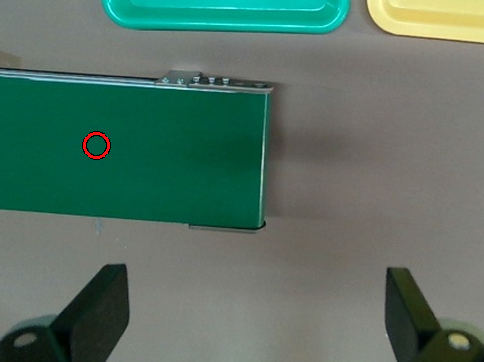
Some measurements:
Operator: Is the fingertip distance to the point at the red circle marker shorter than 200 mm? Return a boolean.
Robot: False
